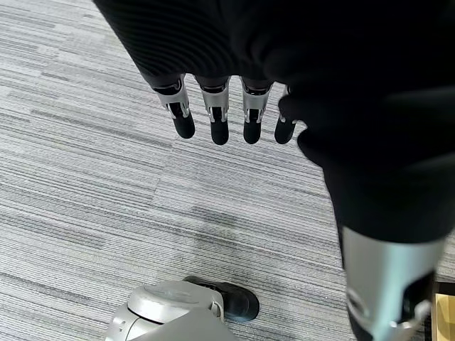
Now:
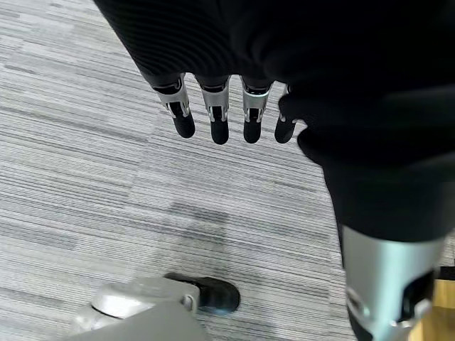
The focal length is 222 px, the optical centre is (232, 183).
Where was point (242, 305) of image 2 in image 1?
[262, 314]
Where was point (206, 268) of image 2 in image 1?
[225, 274]
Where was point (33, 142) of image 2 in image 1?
[66, 145]
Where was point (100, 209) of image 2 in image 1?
[126, 210]
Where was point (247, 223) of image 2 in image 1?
[267, 230]
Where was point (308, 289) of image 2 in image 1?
[328, 301]
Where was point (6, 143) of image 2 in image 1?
[42, 146]
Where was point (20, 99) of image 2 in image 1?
[55, 105]
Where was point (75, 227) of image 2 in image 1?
[103, 227]
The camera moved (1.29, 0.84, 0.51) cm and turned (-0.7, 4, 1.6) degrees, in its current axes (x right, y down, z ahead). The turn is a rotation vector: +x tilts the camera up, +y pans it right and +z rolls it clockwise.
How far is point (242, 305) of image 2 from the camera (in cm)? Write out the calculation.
Match in image 1: (262, 314)
Lens distortion: small
With the camera's turn undone = (262, 314) rotated by (0.7, -4, -1.6) degrees = (250, 309)
Disparity in x = 250 - 242 = 8 px, too small to triangulate
Depth ≈ 50.9 cm
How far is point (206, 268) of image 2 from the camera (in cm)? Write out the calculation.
Match in image 1: (225, 274)
Lens distortion: small
With the camera's turn undone = (225, 274) rotated by (0.7, -4, -1.6) degrees = (212, 272)
Disparity in x = 212 - 206 = 6 px, too small to triangulate
Depth ≈ 52.1 cm
